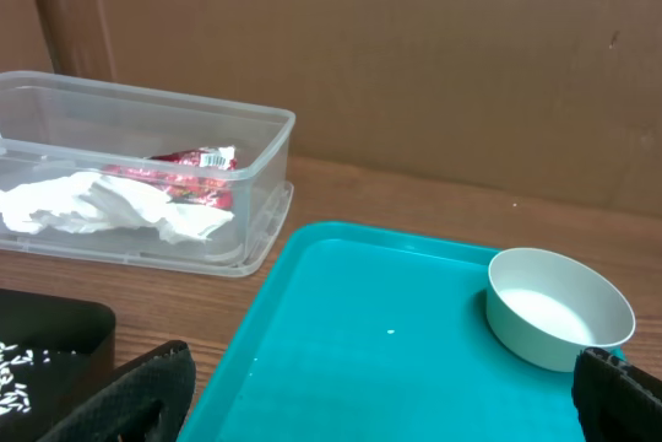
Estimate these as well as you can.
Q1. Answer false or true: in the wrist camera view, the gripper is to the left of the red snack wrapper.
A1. false

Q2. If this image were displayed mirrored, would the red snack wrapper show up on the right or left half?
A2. right

